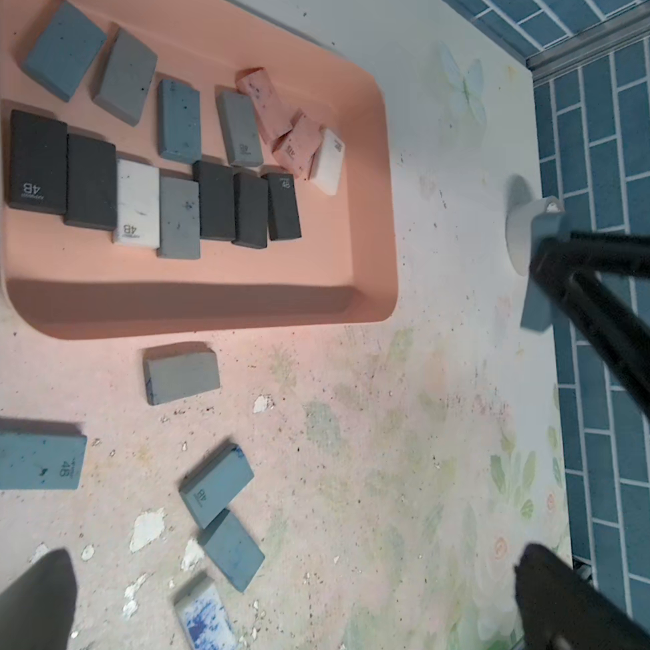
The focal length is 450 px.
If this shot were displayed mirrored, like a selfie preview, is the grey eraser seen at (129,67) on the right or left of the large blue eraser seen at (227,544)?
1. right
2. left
1
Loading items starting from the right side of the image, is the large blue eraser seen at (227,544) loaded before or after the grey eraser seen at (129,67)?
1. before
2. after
1
